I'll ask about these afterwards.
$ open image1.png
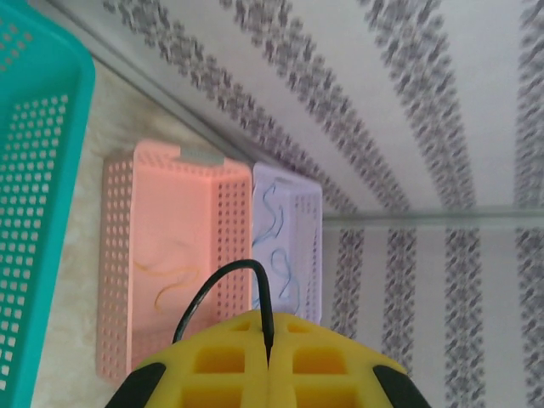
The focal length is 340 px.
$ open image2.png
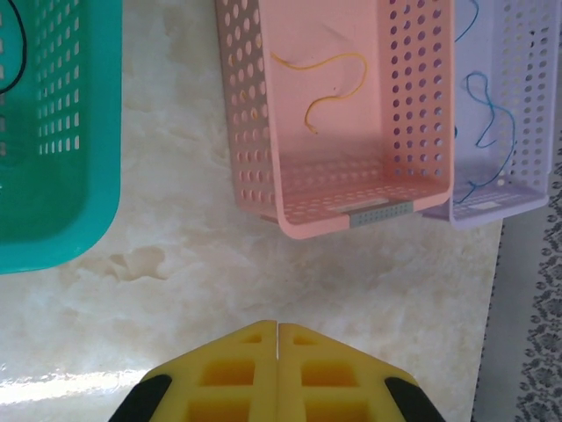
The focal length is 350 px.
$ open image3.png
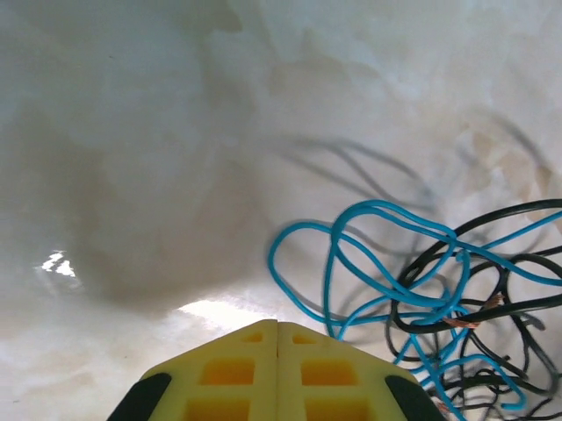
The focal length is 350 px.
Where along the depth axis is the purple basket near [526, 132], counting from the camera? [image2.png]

Roughly 0.490 m from the viewpoint.

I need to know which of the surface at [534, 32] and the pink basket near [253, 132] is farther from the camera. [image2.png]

The surface at [534, 32] is farther.

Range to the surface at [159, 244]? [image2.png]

The depth is 0.269 m.

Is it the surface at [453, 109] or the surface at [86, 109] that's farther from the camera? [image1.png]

The surface at [453, 109] is farther.

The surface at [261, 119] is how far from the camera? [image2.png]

Around 0.232 m.

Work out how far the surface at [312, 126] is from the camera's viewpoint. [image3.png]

About 0.099 m.

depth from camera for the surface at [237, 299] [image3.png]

It's about 0.108 m away.

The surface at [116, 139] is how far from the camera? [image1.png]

That's 0.438 m.

